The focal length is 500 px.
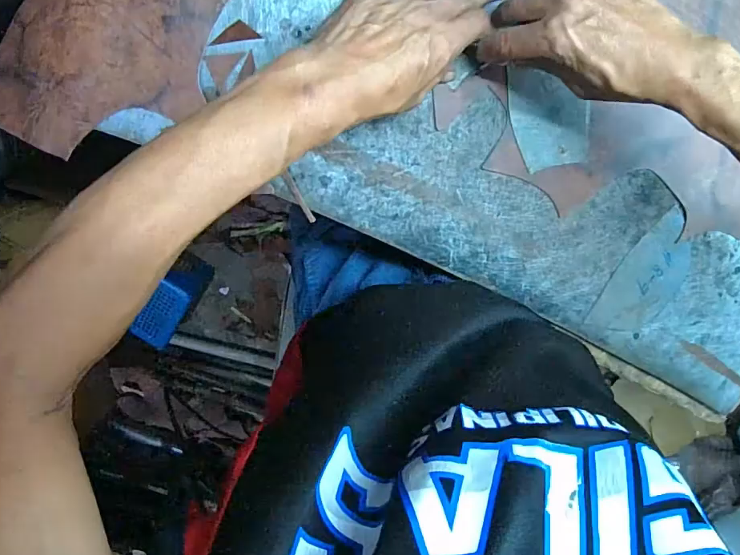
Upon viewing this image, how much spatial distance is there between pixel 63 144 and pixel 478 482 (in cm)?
40.8

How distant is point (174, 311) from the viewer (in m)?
1.323

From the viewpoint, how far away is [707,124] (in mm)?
218

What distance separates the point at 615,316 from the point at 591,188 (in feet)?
0.430

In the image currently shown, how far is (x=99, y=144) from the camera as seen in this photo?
1.197 ft

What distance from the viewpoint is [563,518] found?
0.636ft

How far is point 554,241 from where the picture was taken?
0.407 meters

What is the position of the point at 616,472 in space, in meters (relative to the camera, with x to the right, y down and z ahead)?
(0.120, 0.092, 0.204)

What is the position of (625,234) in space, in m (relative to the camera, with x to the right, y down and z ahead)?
(0.228, -0.044, 0.401)

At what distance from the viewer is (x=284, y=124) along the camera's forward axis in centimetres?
23.8

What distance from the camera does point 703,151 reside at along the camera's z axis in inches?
14.04

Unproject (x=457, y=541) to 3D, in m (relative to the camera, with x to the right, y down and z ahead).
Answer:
(0.034, 0.104, 0.173)

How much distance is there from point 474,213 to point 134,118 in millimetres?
293

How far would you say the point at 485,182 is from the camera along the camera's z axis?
15.25 inches

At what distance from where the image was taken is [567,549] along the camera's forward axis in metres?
0.182
